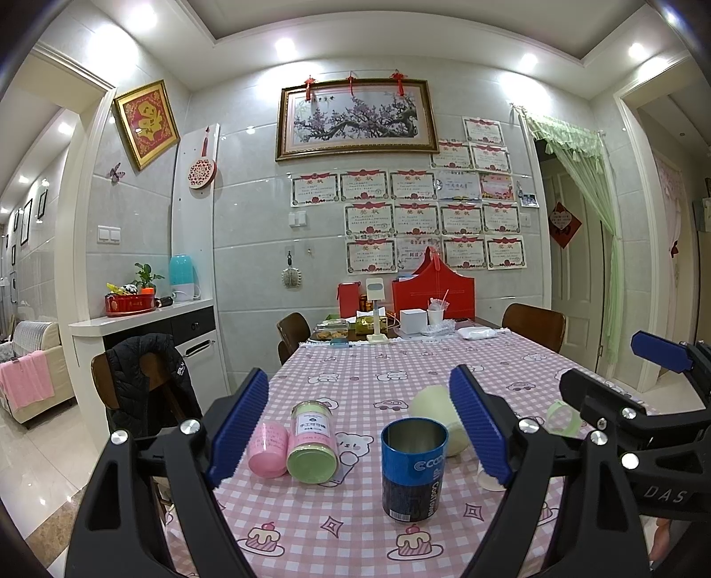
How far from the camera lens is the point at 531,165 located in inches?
55.46

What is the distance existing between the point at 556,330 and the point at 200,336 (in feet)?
5.688

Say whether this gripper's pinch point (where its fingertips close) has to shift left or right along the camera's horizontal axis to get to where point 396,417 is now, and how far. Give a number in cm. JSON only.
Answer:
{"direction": "right", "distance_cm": 7.1}

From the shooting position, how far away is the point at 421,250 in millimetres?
1490

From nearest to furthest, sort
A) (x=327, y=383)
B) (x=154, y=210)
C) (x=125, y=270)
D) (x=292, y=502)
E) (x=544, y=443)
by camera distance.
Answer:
(x=544, y=443)
(x=292, y=502)
(x=327, y=383)
(x=125, y=270)
(x=154, y=210)

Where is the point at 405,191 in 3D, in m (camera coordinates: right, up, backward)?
(0.272, 0.603, -1.460)

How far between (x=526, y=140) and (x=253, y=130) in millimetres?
1839

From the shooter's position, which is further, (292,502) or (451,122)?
(451,122)

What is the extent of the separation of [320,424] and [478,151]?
1723mm

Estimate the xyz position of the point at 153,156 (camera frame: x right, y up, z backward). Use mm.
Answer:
(-1281, 883, -1186)

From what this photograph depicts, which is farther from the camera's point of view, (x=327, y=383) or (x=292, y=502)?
(x=327, y=383)

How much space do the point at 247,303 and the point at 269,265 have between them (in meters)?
0.262

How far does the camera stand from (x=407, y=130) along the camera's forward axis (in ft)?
4.610

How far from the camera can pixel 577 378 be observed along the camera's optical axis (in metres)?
0.095

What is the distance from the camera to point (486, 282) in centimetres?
149.4

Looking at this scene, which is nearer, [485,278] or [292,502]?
[292,502]

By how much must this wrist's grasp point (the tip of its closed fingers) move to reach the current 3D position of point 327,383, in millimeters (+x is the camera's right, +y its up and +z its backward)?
(-72, -172, -508)

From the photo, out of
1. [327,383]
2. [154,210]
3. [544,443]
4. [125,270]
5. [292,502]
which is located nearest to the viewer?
[544,443]

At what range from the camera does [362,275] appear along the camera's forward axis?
1.512 m

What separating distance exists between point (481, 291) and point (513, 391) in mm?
1099

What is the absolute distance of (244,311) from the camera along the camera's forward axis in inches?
61.03

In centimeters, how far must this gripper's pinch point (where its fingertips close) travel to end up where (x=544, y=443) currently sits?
9.1

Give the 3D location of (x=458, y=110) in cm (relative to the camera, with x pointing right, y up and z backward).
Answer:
(65.9, 121.5, -139.1)

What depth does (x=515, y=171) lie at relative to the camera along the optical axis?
1420 millimetres

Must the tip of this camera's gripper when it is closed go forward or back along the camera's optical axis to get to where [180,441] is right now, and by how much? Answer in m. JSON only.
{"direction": "back", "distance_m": 0.065}

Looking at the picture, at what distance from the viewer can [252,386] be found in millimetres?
103

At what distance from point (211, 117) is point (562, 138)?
2.577 meters
